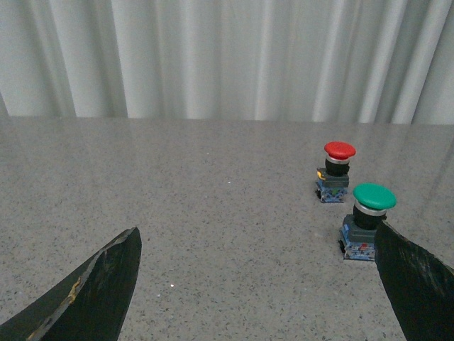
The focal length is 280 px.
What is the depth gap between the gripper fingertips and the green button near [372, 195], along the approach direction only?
Approximately 14.0 centimeters.
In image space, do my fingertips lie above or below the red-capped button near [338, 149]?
In the picture, the fingertips are below the red-capped button near [338, 149].
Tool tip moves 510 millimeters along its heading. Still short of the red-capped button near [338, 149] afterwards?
no
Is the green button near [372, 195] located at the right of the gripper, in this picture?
yes
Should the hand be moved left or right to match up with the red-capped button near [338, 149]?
Right for the red-capped button near [338, 149].
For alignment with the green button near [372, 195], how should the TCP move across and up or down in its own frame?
The gripper should go 12.7 centimeters right and 7.9 centimeters down.
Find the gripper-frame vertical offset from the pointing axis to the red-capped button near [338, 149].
Move 8.0 centimeters down.
